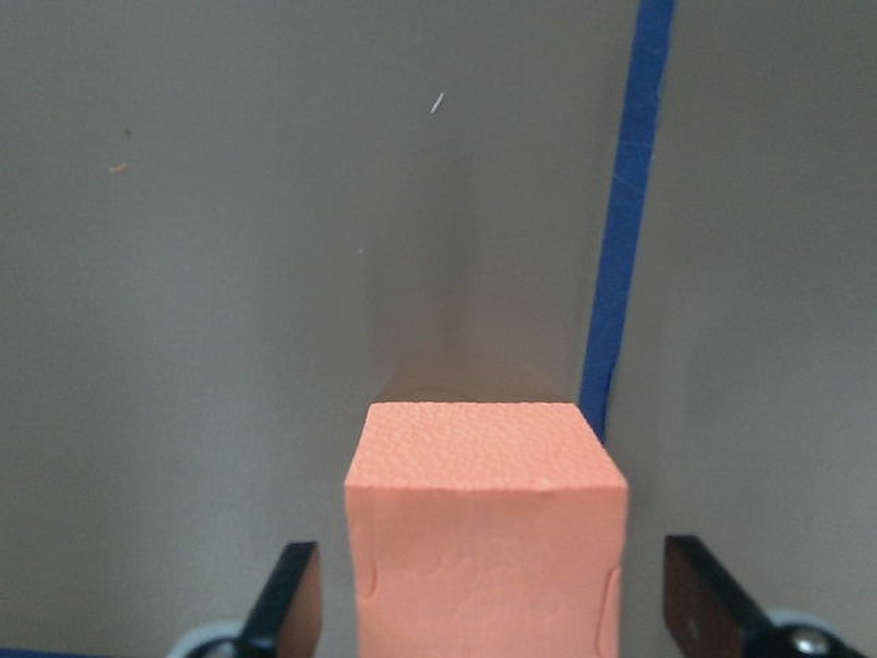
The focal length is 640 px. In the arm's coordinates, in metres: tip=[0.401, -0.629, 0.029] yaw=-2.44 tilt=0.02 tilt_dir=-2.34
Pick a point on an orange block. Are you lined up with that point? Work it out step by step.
Orange block: pixel (488, 507)
Spot straight below the gripper: (488, 560)
Error right in the picture ≈ -0.002 m
Error up in the picture ≈ 0.024 m
Picture right, in the arm's axes = (cos(yaw), sin(yaw)) = (cos(-2.44), sin(-2.44)) = (-0.764, -0.645)
Picture up, in the arm's axes = (-sin(yaw), cos(yaw)) = (0.645, -0.764)
Move = error right × picture right + error up × picture up = -0.002 × (-0.764, -0.645) + 0.024 × (0.645, -0.764) = (0.017, -0.017) m
Target = tip + move = (0.401, -0.629) + (0.017, -0.017) = (0.418, -0.646) m
Length of the move = √(0.017² + (-0.017)²) = 0.024 m
Lined up (within 0.02 m)? 0.024 ≥ 0.02, so no
